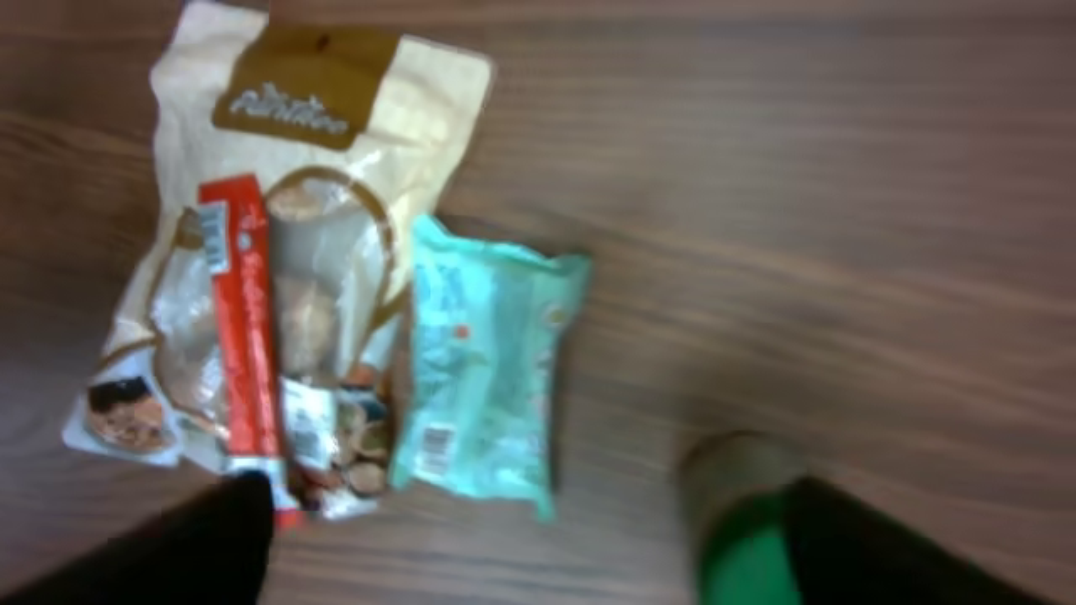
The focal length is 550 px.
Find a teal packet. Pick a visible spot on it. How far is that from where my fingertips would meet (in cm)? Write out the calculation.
Where the fingertips would meet: pixel (532, 500), depth: about 9.5 cm
Teal packet: pixel (488, 378), depth: about 23.3 cm
Forward = object depth - fingertip depth = 23.3 - 9.5 = 13.8 cm
Right of the fingertips: about -1.9 cm
Down from the fingertips: about -0.1 cm
Total distance = sqrt(forward^2 + right^2 + down^2) = sqrt(13.8^2 + (-1.9)^2 + (-0.1)^2) = 13.9 cm
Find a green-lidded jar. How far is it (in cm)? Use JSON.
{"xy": [759, 538], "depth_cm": 16.8}
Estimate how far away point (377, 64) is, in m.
0.24
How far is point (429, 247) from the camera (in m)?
0.23
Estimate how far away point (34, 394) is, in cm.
30.1
